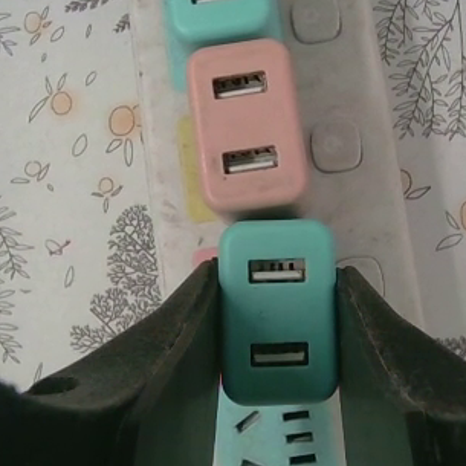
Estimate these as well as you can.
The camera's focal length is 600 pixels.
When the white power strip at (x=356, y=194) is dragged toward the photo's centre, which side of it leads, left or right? Left.
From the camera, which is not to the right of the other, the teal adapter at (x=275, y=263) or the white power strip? The teal adapter.
